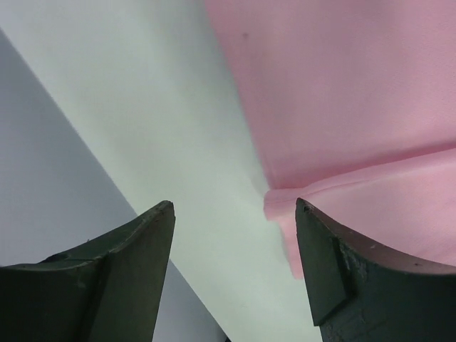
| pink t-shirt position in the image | x=342, y=100 |
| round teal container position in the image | Can't see any round teal container |
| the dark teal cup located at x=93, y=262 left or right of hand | Not in frame |
